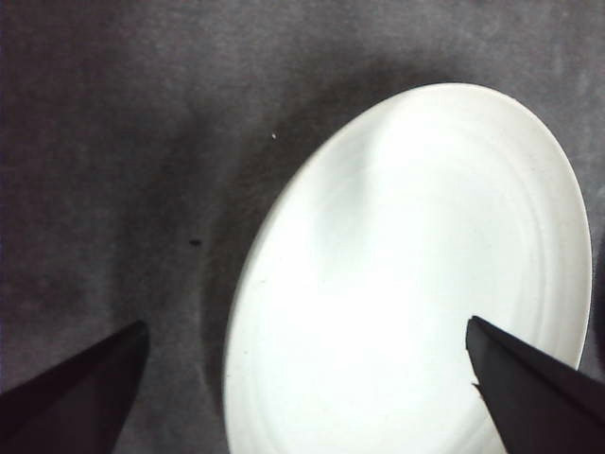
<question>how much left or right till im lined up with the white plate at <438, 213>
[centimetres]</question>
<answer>right: 5.9 centimetres</answer>
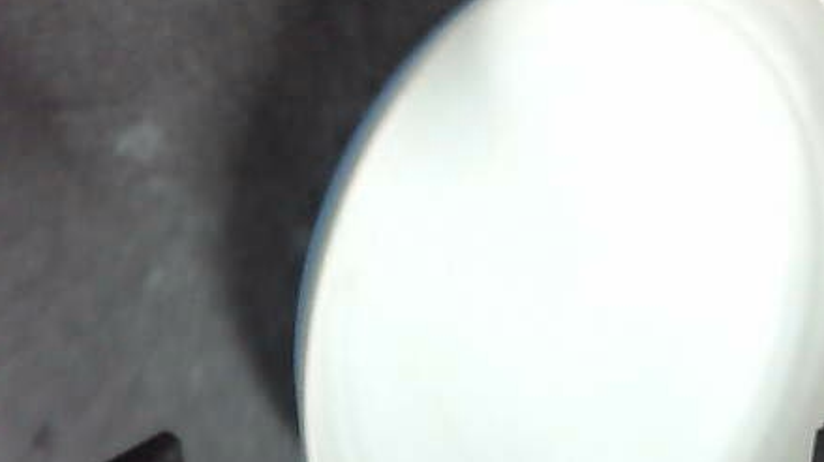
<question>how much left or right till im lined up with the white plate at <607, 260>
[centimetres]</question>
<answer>right: 2.9 centimetres</answer>
